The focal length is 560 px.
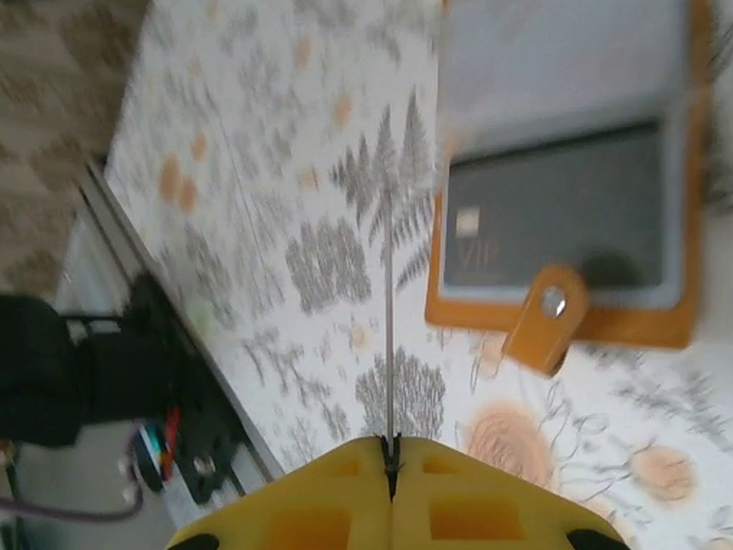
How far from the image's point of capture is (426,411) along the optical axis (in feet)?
0.818

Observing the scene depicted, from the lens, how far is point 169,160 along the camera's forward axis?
1.525ft

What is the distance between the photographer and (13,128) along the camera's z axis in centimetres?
56.5

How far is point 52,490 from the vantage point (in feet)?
2.162

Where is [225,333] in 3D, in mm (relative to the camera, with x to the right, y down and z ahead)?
(-94, 39, 383)

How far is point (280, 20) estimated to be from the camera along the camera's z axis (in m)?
0.352

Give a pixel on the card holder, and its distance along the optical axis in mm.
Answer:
[640, 328], 170 mm

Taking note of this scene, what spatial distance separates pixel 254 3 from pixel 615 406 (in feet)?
1.104

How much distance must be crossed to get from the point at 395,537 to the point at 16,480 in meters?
0.892

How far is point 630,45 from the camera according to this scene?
17.5cm

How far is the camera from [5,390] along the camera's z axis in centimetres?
32.1

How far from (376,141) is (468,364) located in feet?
0.394

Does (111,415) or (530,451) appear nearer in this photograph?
(530,451)

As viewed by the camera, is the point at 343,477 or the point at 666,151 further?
the point at 666,151

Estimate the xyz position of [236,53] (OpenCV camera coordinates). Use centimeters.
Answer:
(-9.1, -15.5, 39.1)

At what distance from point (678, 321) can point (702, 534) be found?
0.066m

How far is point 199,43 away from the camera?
1.426ft

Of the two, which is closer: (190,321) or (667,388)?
(667,388)

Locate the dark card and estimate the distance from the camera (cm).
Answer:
(568, 203), 18.9 cm
